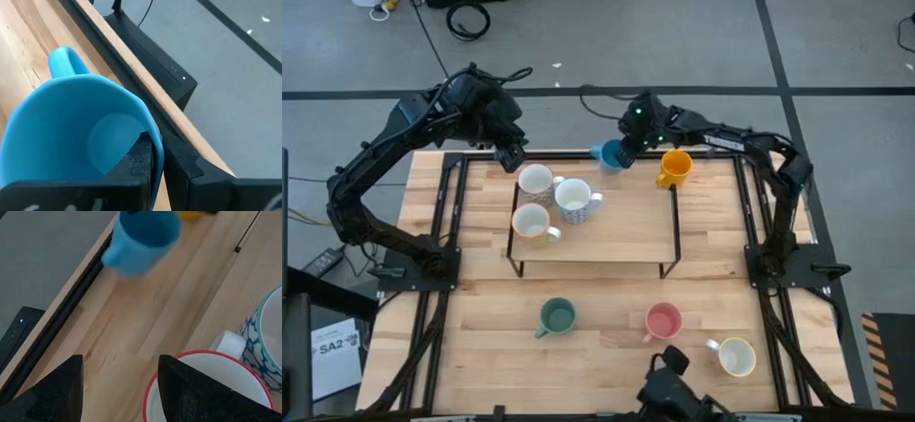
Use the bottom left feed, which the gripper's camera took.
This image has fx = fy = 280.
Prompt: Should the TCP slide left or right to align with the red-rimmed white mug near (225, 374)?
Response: Right

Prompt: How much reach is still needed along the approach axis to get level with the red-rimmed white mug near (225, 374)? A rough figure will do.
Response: Roughly 7 centimetres

